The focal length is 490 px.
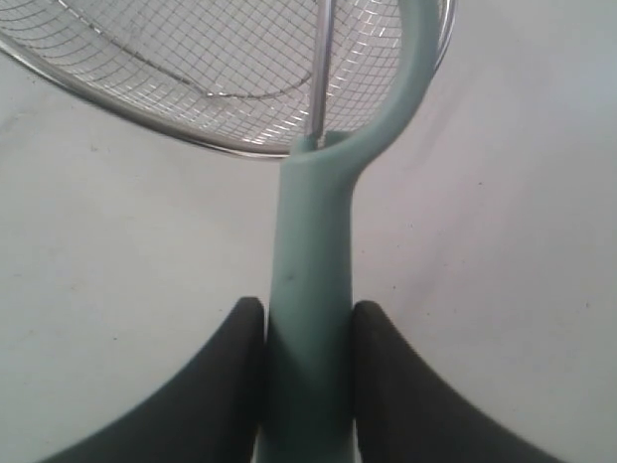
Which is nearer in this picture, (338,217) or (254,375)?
(254,375)

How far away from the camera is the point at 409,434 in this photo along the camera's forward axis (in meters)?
0.063

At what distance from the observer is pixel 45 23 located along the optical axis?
9.80 inches

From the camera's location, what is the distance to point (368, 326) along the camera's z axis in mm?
99

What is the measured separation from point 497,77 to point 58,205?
27.6 centimetres

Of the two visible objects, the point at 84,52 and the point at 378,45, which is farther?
the point at 378,45

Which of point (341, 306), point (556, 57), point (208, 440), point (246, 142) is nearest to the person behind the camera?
point (208, 440)

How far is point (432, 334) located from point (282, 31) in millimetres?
200

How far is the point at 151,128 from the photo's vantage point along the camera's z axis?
199mm

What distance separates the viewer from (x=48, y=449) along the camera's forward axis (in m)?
0.237

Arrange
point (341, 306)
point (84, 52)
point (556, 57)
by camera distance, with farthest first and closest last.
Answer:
point (556, 57) > point (84, 52) > point (341, 306)

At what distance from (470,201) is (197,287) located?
176 mm

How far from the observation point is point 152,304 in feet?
0.837

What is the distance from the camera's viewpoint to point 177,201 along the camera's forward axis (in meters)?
0.262

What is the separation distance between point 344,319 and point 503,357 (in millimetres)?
241

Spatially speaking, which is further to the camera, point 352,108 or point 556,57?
point 556,57

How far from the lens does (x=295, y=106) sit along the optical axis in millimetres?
283

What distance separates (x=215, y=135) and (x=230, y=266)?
86mm

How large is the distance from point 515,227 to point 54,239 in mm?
269

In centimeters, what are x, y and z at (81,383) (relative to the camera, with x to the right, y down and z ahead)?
(-11.0, 7.3, 24.3)

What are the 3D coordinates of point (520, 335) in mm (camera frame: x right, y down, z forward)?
(133, 65, 313)

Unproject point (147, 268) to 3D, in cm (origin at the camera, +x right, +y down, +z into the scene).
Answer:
(-8.3, 1.9, 25.6)

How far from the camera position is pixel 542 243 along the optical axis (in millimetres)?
323
